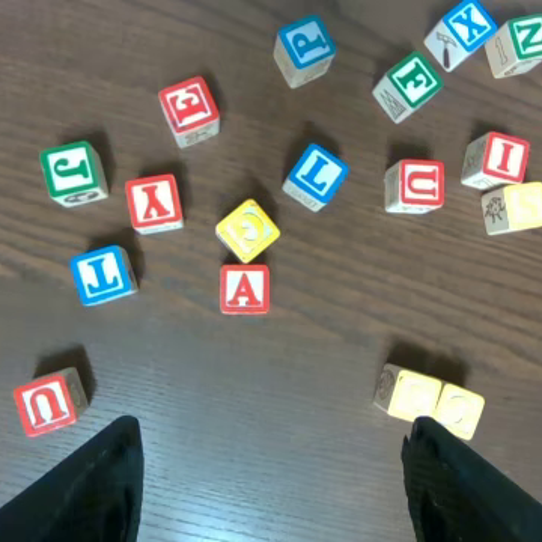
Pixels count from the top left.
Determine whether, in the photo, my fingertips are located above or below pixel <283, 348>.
Below.

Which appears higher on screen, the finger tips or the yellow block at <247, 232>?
The yellow block at <247, 232>.

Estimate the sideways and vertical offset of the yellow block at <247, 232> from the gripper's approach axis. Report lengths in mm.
Left 14 mm, then down 41 mm.

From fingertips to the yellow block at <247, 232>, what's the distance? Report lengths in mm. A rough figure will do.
219 mm.

